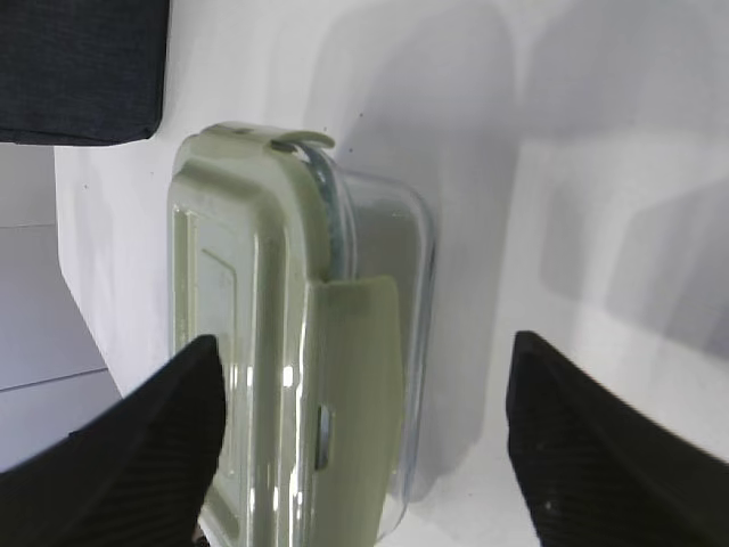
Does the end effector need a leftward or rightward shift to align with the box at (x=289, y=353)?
left

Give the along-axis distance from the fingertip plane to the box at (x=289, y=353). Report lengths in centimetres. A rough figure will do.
2 centimetres

